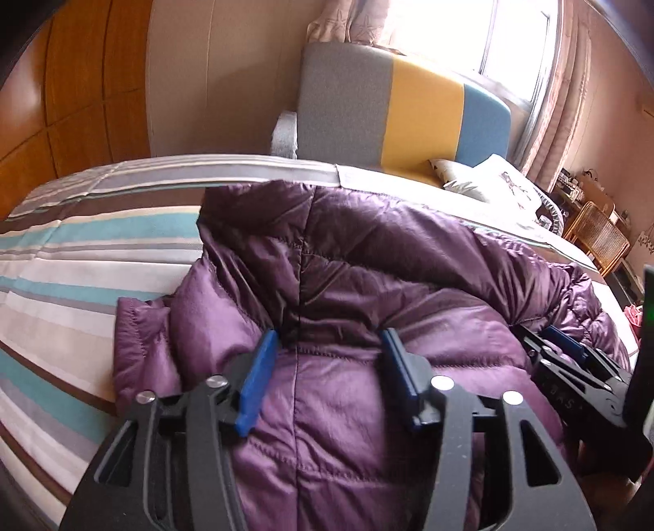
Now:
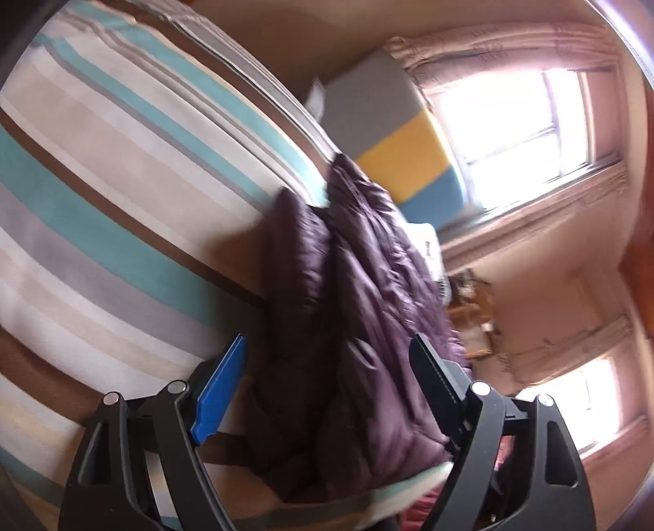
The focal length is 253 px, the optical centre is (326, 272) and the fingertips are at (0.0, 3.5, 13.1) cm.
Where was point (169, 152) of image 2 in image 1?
[81, 317]
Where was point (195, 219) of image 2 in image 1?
[94, 362]
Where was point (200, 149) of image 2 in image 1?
[102, 295]
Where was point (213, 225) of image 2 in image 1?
[104, 361]
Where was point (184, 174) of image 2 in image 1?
[89, 329]
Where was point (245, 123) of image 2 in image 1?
[141, 237]
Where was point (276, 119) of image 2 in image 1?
[182, 199]
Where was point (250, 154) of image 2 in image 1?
[143, 267]
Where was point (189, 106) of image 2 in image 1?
[95, 263]
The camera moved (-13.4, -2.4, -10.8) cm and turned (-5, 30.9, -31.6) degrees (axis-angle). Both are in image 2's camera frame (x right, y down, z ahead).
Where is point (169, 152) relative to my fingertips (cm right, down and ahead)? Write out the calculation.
Match in image 1: (81, 317)
Lens distortion: too large to triangulate
Estimated depth ≈ 11.3 cm
Right of the camera ≈ -9.1 cm
Down from the camera ≈ -7.0 cm
From the fingertips = (right, down, depth) − fingertips = (-9.1, -7.0, 11.3) − (0.0, 3.5, 13.1) = (-9.1, -10.5, -1.8) cm
Is that point where the fingertips would close? no
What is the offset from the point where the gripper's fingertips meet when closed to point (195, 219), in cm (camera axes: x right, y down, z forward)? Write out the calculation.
Match in image 1: (94, 362)
Lens distortion: too large to triangulate
Estimated depth ≈ 11.9 cm
Right of the camera ≈ -6.9 cm
Down from the camera ≈ -2.9 cm
From the fingertips = (right, down, depth) − fingertips = (-6.9, -2.9, 11.9) − (0.0, 3.5, 13.1) = (-6.9, -6.4, -1.2) cm
Is that point where the fingertips would close? no
